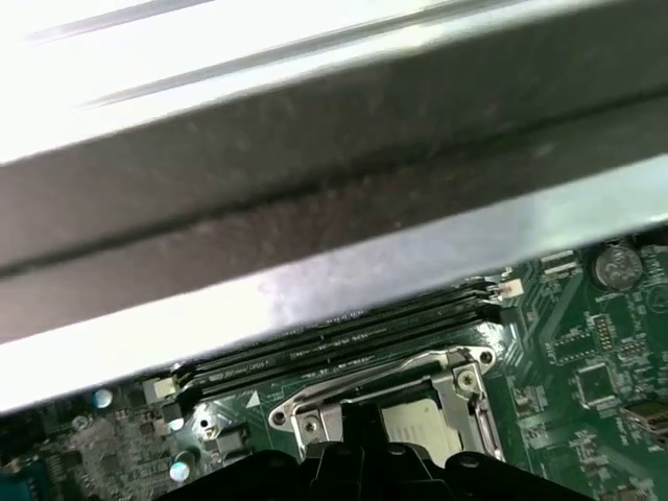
hey which is further back, the surface at (273, 139) or the surface at (362, 384)
Answer in a sentence.
The surface at (362, 384) is more distant.
Camera-to-cpu near (420, 421) range? Report lengths in inches. Tell me briefly.
Close to 6.8 inches.
Give me the depth of the surface at (500, 374). Report lengths in inches. Answer in a sentence.
I'd estimate 7.2 inches.
I'd like to know the distance between the cpu near (420, 421) and the surface at (616, 456). Report lengths in inches. Tell me briefly.
About 3.6 inches apart.
